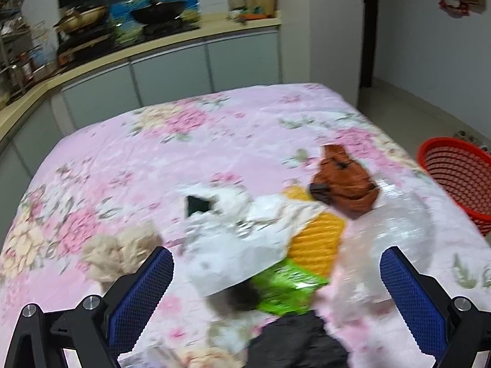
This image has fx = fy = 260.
Input: Judging by the image, how wide do you think the brown crumpled paper seen at (344, 184) is? Use cm.
Output: 7.1 cm
Input: how far away is the pink floral tablecloth seen at (159, 161) from the camera in this shot
Use cm.
Output: 35.9 cm
Input: From the camera, how far is the green wrapper seen at (286, 283)? Use cm.
Output: 18.0 cm
Input: Judging from the image, how far is the pink floral tablecloth seen at (159, 161) from the black crumpled bag seen at (300, 364)? Use cm.
Output: 33.6 cm
Input: Along the viewing direction, how far away is the beige wad seen at (119, 250)? Use cm.
Output: 20.6 cm
